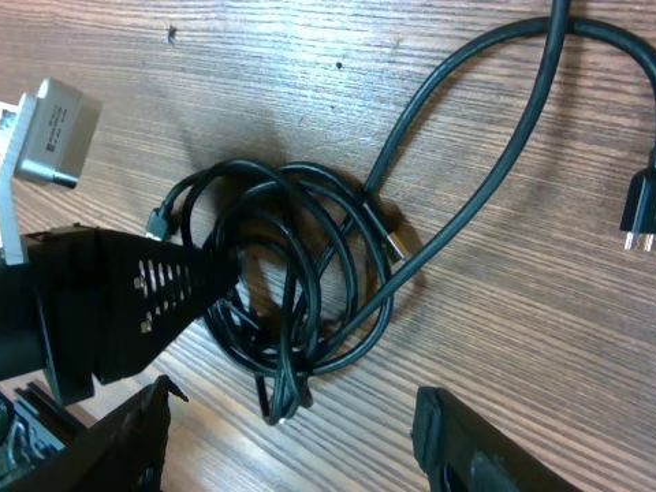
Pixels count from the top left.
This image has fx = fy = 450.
The fingertips would draw level with the black USB plug at pixel 655,185 after a forward move of 6.8 cm.
The gripper is lined up with the black USB plug at pixel 655,185 once it moves 11.7 cm right and 2.9 cm up.
